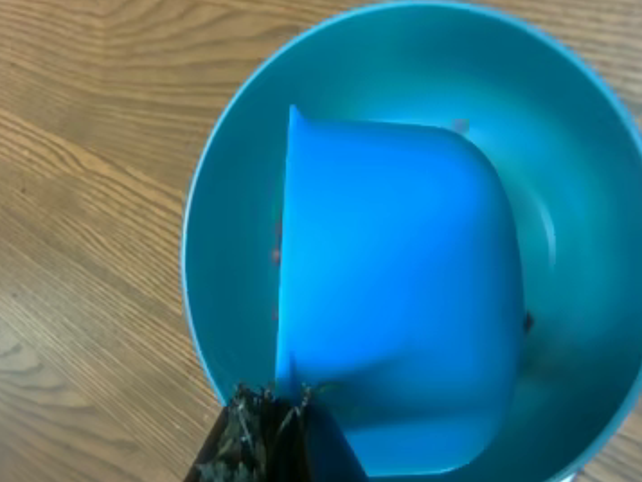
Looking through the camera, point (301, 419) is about 0.08 m away.
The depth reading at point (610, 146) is 0.18 m.
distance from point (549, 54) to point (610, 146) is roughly 0.03 m
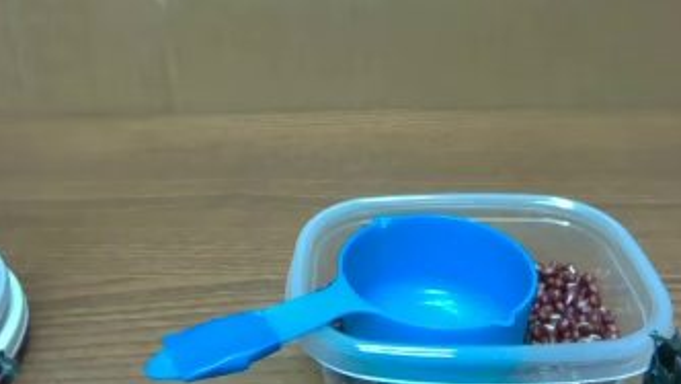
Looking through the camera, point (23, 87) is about 0.63 m away.
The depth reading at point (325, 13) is 0.59 m.
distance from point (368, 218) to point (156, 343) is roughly 0.13 m
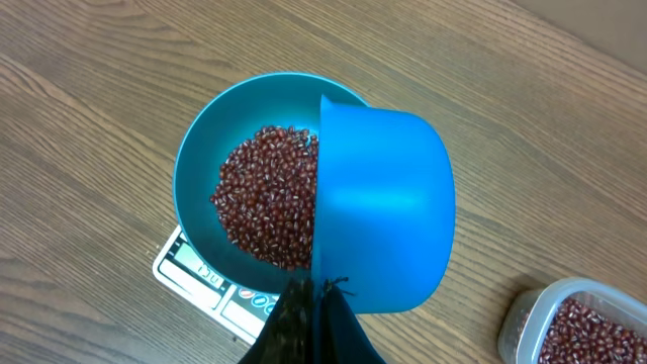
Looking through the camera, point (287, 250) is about 0.28 m away.
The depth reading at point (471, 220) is 0.35 m.
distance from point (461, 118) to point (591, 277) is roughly 0.22 m
